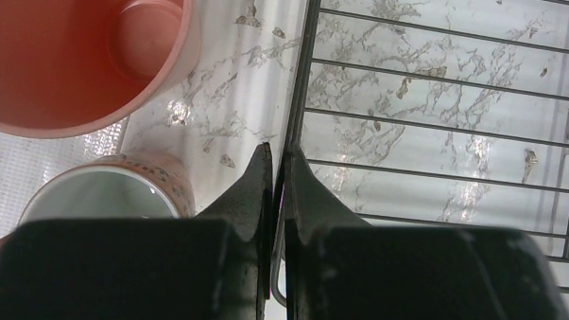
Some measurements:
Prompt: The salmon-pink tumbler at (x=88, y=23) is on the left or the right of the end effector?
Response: left

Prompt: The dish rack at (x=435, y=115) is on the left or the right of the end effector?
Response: right

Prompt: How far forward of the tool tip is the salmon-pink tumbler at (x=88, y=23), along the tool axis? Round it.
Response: about 9 centimeters

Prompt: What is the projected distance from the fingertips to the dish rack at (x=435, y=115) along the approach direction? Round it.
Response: about 8 centimeters

